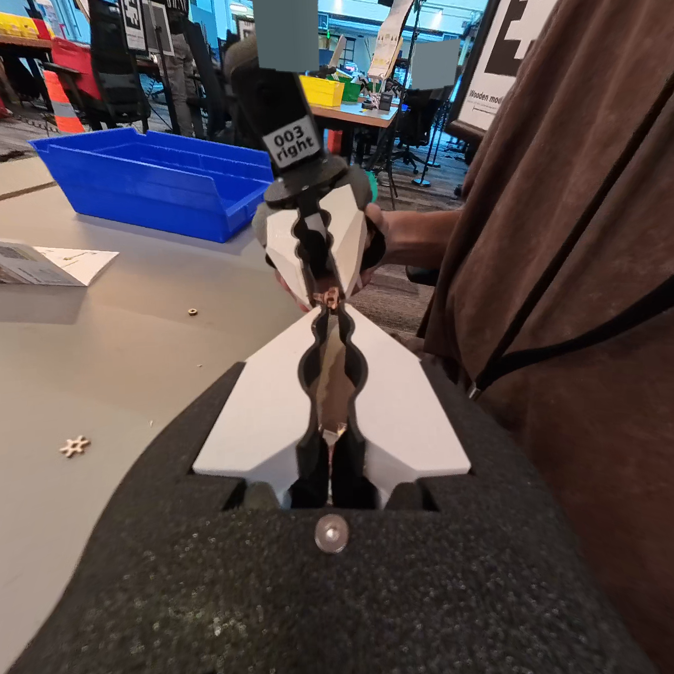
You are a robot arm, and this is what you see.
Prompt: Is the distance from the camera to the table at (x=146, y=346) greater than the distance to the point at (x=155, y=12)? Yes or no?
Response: no

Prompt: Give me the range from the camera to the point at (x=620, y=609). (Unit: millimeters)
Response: 132 millimeters

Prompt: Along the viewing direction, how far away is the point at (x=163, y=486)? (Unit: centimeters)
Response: 6.0 centimeters

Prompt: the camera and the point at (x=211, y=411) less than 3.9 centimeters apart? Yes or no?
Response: no

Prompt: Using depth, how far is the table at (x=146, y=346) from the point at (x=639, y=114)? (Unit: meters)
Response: 0.393 meters

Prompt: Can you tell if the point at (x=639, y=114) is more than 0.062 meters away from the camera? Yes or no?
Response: yes

